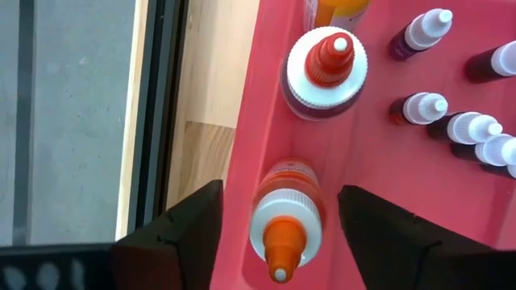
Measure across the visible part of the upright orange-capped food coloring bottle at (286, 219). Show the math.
Actual span ≈ 2.7 cm
Opposite edges: (252, 215), (323, 225)
Apparent span = √((323 − 252)² + (225 − 215)²) = 72 px
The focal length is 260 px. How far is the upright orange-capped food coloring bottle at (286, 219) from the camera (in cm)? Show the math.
Distance = focal length × actual span / apparent span = 260 × 2.7 / 72 = 9.8 cm
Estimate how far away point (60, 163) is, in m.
1.187
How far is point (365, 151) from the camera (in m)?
0.182
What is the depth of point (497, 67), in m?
0.141
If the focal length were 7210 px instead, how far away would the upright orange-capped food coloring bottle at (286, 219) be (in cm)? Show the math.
Distance = focal length × actual span / apparent span = 7210 × 2.7 / 72 = 270.4 cm
